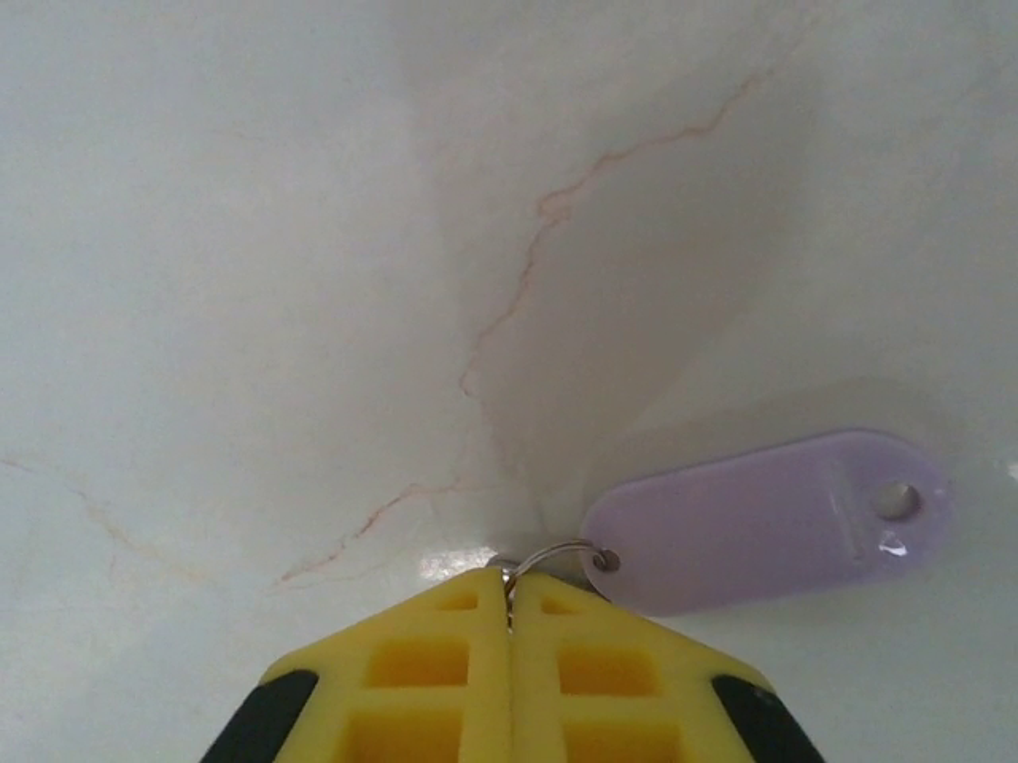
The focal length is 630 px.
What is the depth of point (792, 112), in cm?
7.1
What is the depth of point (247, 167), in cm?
9.1
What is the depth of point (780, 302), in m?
0.078
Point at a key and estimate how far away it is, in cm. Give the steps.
Location: (764, 522)
Endpoints: (582, 561), (947, 488)
Span in pixels = √((947 − 582)² + (561 − 488)²) = 372 px
Physical span ≈ 5.0 cm
Distance = focal length × physical span ÷ span in pixels = 630 × 5.0 ÷ 372 = 8.5 cm
